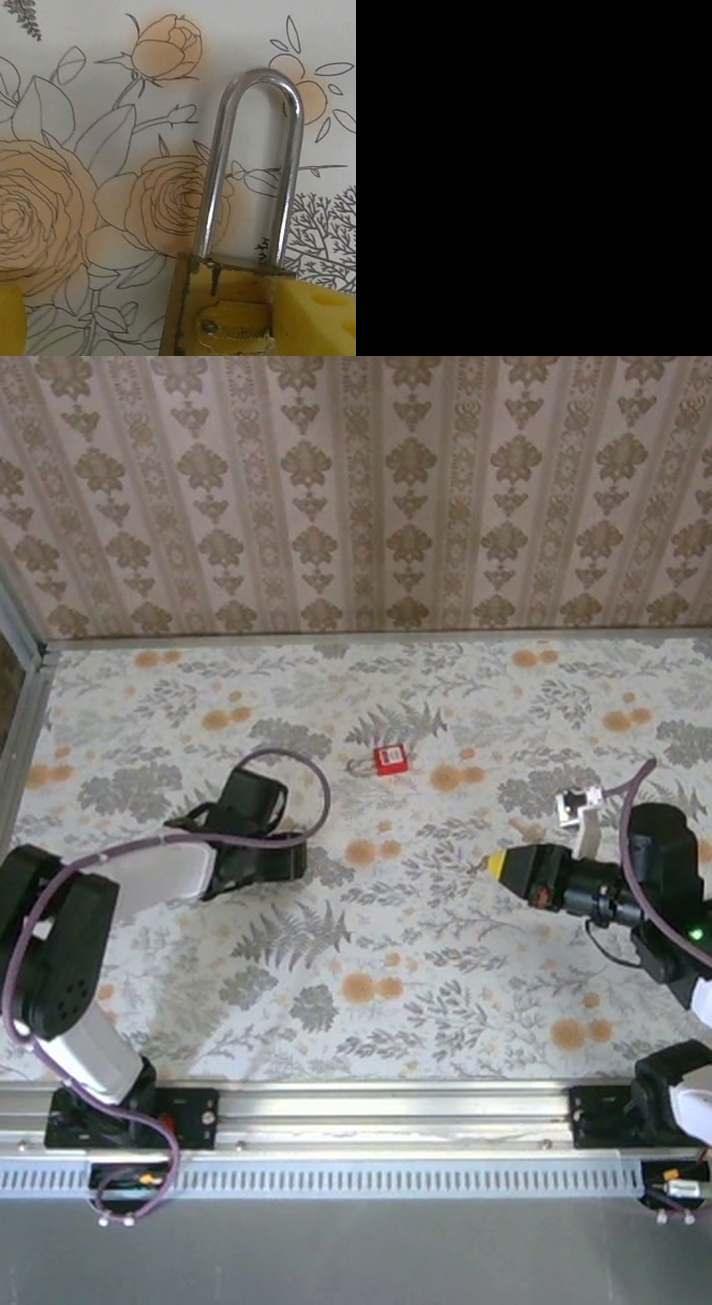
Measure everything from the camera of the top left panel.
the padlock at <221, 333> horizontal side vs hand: Right
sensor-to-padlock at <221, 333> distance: 91 millimetres
